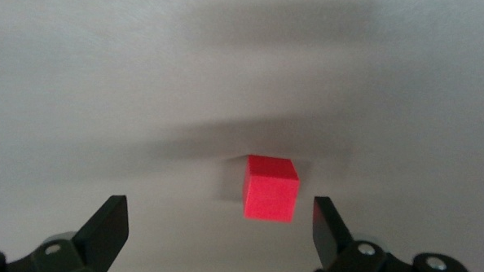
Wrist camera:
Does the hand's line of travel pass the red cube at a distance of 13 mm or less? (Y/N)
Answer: N
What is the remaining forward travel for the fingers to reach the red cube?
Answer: approx. 50 mm
